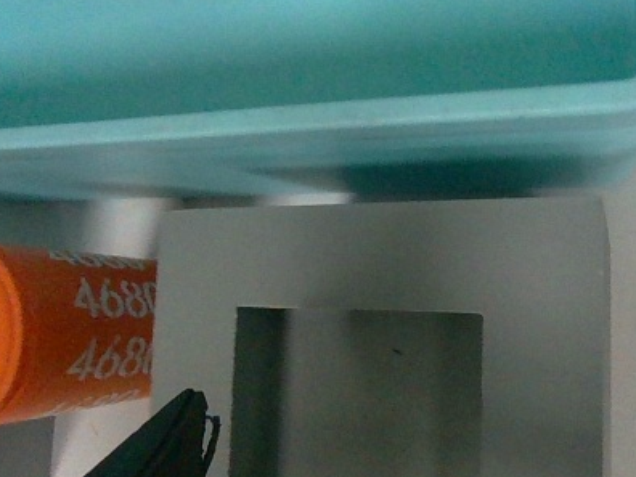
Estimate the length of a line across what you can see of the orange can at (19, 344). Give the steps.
Real span ~ 4.2 cm
Opposite edges: (16, 420), (25, 249)
Span in the image = sqrt((25 - 16)**2 + (420 - 249)**2) = 171 px
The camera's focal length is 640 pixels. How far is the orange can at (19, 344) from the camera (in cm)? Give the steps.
Distance = focal length * real span / span in the image = 640 * 4.2 / 171 = 15.7 cm
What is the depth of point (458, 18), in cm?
20.1
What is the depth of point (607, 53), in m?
0.18
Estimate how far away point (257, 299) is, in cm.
12.9
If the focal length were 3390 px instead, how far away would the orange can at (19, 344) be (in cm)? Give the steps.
Distance = focal length * real span / span in the image = 3390 * 4.2 / 171 = 83.3 cm
